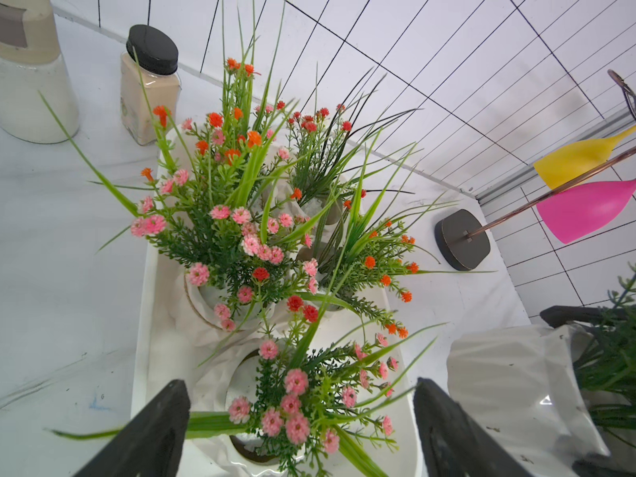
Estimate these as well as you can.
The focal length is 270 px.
[INFO] TCP to the black lid at pixel (148, 40) along tool axis (meters): 0.225
[INFO] L/R offset from the fingertips to the black lid at pixel (148, 40) (meters): 0.130 to the left
[INFO] Hand cam up/down from the gripper's centerline for the black lid at pixel (148, 40): up
